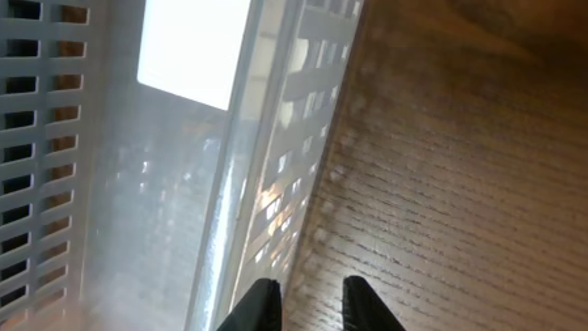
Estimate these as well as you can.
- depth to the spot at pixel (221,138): 6.8 inches.
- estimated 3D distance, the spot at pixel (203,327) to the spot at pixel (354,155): 4.4 inches.
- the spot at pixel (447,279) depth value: 6.2 inches.
